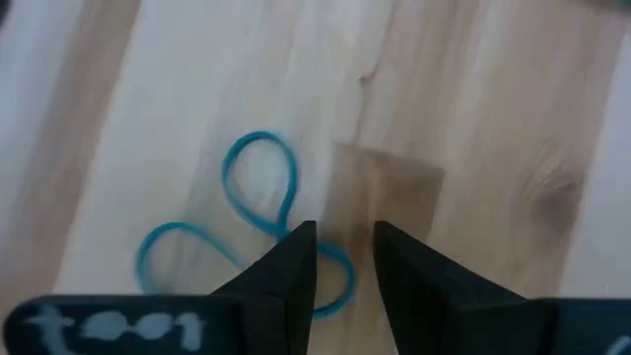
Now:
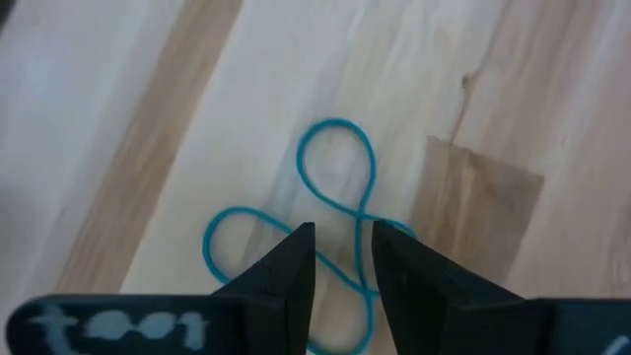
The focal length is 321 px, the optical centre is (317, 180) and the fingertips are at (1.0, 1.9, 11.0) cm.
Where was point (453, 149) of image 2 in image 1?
[357, 151]
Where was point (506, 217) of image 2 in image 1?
[413, 214]
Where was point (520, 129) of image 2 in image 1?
[418, 126]
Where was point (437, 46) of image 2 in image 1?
[334, 49]
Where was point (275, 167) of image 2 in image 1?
[189, 181]
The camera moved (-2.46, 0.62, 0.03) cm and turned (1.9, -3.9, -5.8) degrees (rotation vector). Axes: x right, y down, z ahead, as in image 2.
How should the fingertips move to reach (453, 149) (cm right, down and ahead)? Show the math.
In image 1: (357, 151)
Lens distortion: small
Corrected for the turn = (357, 151) rotated by (-1.9, 3.9, 5.8) degrees = (381, 167)
Shift in x = 381 - 453 = -72 px
Pixels from centre = 381 - 317 = 64 px
Depth = (focal length × move right - pixels from centre × move ahead) / shift = (321 × (-2.46) - 64 × 0.03) / (-72) = (-789.66 - 1.92) / (-72) = -791.58 / (-72) = 11.0 cm
Right of the camera = (x - centre x) × depth / focal length = (453 - 317) × 11.0 / 321 = 4.7 cm
Down from the camera = (y - centre y) × depth / focal length = (149 - 180) × 11.0 / 321 = -1.1 cm
Offset = (right, down, depth) - fingertips = (4.7, -1.1, 11.0) - (1.0, 1.9, 11.0) = (3.7, -3.0, 0.0) cm
Would closing now pinch that exact spot? no
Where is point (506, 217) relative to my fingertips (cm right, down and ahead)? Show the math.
In image 1: (413, 214)
Lens distortion: small
Corrected for the turn = (413, 214) rotated by (-1.9, 3.9, 5.8) degrees = (433, 237)
Shift in x = 433 - 506 = -73 px
Pixels from centre = 433 - 317 = 116 px
Depth = (focal length × move right - pixels from centre × move ahead) / shift = (321 × (-2.46) - 116 × 0.03) / (-73) = (-789.66 - 3.48) / (-73) = -793.14 / (-73) = 10.9 cm
Right of the camera = (x - centre x) × depth / focal length = (506 - 317) × 10.9 / 321 = 6.4 cm
Down from the camera = (y - centre y) × depth / focal length = (217 - 180) × 10.9 / 321 = 1.3 cm
Offset = (right, down, depth) - fingertips = (6.4, 1.3, 10.9) - (1.0, 1.9, 11.0) = (5.4, -0.6, -0.1) cm
Would closing now pinch that exact spot? no
